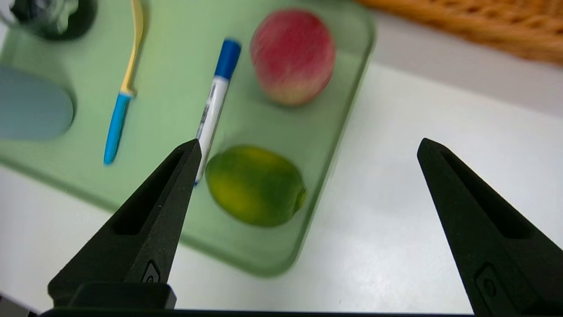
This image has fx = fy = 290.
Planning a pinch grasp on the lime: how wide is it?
8.5 cm.
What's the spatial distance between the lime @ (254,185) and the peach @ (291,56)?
9.9 cm.
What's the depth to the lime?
21.5 cm.
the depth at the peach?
21.0 cm.
